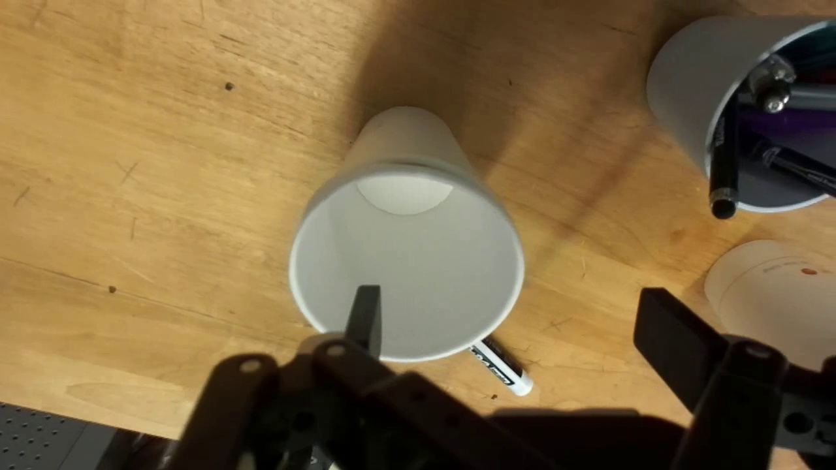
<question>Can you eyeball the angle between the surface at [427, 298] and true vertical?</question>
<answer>6 degrees</answer>
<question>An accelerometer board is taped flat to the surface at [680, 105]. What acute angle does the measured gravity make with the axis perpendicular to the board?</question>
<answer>82 degrees</answer>
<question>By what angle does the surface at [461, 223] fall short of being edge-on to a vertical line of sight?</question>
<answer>1 degree</answer>
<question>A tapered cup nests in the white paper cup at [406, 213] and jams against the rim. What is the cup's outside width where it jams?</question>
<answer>8 centimetres</answer>
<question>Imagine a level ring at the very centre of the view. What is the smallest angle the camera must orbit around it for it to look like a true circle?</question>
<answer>32 degrees</answer>
